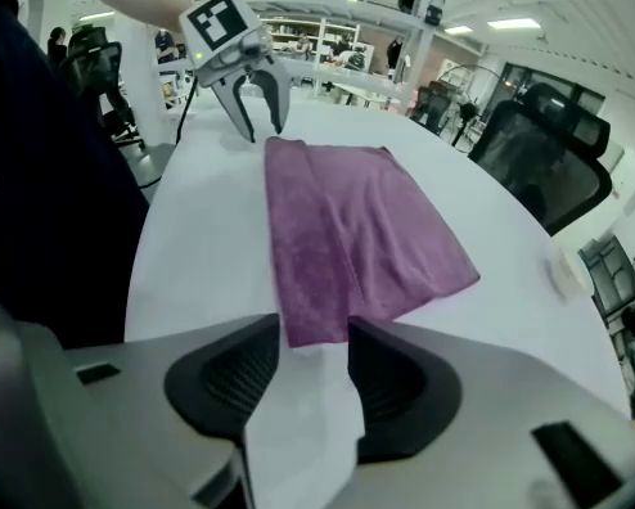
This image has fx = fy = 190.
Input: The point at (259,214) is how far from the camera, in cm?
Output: It's roughly 19.6 cm from the lens.
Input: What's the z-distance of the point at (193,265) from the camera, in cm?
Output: The point at (193,265) sits about 15.5 cm away.
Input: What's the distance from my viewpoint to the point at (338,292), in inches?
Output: Roughly 6.4 in.
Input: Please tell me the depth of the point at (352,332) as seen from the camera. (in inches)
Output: 4.2 in.
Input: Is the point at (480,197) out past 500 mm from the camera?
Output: No.
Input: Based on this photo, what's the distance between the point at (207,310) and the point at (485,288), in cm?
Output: Around 27.9 cm, point to point.
